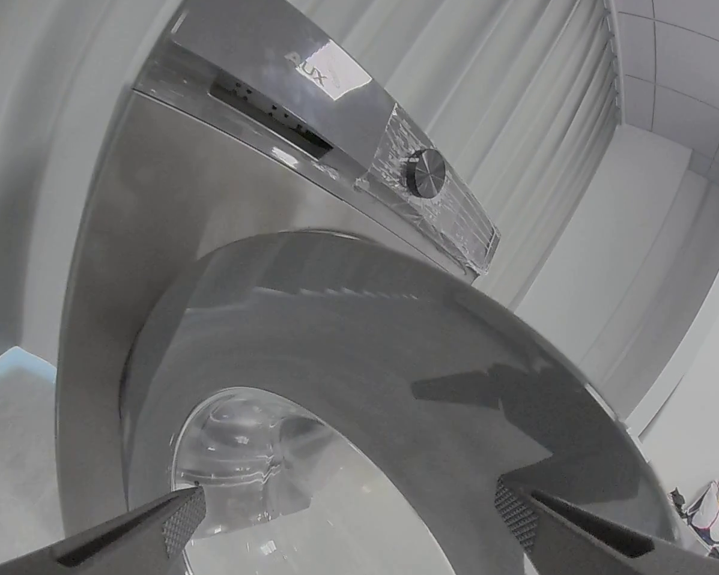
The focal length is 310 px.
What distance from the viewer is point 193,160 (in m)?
0.221

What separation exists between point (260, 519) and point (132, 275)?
0.663 metres

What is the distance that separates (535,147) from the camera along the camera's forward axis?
1.510 meters

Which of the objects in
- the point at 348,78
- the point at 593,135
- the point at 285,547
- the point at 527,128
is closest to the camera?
the point at 348,78

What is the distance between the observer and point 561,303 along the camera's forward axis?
235.8 cm

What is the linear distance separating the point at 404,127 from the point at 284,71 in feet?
0.491

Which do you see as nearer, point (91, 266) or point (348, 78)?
point (91, 266)

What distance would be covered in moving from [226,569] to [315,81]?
2.671 ft

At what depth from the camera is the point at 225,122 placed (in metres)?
0.221

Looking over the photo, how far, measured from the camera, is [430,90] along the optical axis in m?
0.966

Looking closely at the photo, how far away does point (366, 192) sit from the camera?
1.090 ft

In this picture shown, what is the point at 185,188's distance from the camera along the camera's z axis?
0.227 m

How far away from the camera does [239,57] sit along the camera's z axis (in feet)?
0.636

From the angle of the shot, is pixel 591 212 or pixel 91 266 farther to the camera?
pixel 591 212

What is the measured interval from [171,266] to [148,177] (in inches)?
3.13

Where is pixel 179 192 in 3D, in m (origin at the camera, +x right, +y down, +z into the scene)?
(-0.143, -0.080, 0.225)

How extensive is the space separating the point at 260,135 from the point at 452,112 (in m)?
1.067

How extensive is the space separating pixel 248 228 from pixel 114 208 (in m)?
0.117

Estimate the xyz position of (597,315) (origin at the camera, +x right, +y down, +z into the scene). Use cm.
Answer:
(194.9, 17.0, 218.5)

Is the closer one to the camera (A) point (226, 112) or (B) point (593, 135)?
(A) point (226, 112)

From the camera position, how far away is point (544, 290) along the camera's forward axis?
244.4 cm

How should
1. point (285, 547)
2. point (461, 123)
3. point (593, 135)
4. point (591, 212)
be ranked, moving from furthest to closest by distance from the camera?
point (591, 212) > point (593, 135) > point (461, 123) > point (285, 547)

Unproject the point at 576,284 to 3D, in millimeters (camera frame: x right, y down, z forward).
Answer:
(1802, -75, 2296)
